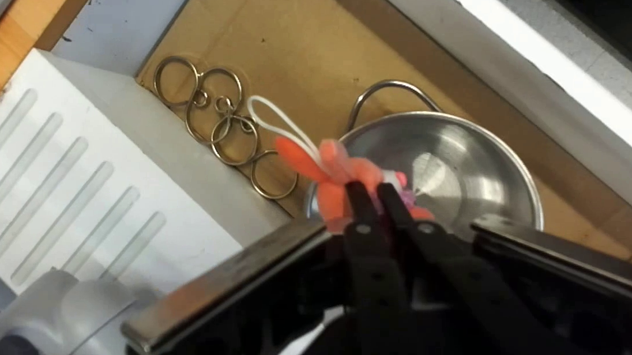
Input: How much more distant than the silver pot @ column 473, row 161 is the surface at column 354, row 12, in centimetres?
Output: 3.8 cm.
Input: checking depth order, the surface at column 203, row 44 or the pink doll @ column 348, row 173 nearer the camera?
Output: The pink doll @ column 348, row 173.
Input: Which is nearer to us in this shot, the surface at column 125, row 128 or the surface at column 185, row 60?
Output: The surface at column 125, row 128.
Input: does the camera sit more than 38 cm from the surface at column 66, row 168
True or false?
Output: False.
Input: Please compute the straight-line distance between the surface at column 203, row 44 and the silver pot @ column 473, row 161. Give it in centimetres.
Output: 19.0 cm.
